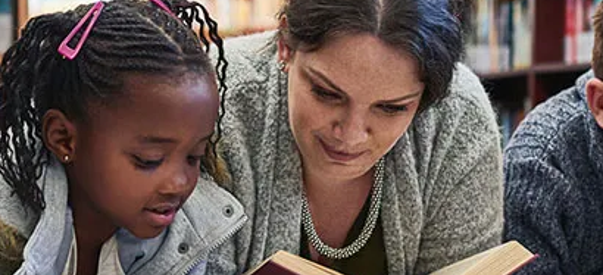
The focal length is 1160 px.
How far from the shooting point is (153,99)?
4.08 ft

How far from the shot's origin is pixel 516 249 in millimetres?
1377

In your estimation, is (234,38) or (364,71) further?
(234,38)

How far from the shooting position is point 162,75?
1.26 m

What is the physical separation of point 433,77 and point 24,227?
1.71 feet

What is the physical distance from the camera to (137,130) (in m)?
1.24

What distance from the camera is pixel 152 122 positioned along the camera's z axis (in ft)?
4.06

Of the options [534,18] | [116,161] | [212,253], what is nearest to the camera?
[116,161]

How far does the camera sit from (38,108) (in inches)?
51.2

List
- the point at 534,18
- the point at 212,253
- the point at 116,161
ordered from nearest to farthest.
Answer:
the point at 116,161 < the point at 212,253 < the point at 534,18

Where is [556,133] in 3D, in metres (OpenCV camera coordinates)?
(0.39, -0.01, 1.77)

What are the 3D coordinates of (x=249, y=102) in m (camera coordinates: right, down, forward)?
(-0.07, -0.05, 1.58)

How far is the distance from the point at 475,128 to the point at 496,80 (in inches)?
101

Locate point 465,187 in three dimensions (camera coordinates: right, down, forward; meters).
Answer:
(0.23, 0.07, 1.63)

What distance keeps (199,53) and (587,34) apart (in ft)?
6.91

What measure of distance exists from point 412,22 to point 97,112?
40cm

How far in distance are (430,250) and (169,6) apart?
531 millimetres

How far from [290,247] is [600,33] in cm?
57

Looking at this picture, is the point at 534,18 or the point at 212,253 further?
the point at 534,18

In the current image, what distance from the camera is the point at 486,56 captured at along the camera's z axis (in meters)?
4.08

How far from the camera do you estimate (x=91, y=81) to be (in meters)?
1.26

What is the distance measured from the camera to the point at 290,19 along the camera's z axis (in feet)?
4.76

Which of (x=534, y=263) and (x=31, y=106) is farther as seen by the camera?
(x=534, y=263)
